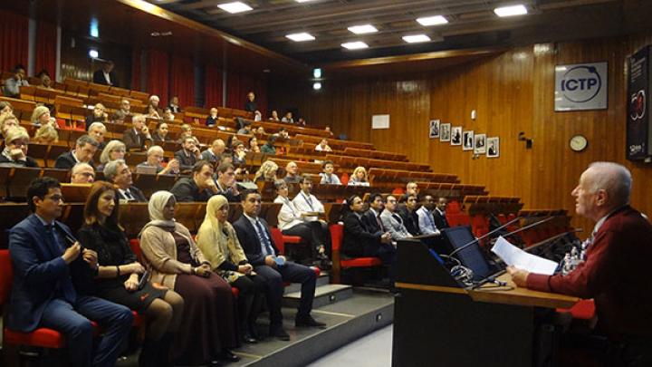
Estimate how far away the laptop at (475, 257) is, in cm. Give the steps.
Opposite edges: (449, 227), (490, 276)
Actual size ≈ 30.0 cm
Size in the image = √((490 − 449)² + (276 − 227)²) = 64 px
Focal length ≈ 570 px
Distance from the camera = focal length × actual size ÷ size in the image = 570 × 30.0 ÷ 64 = 267.2 cm
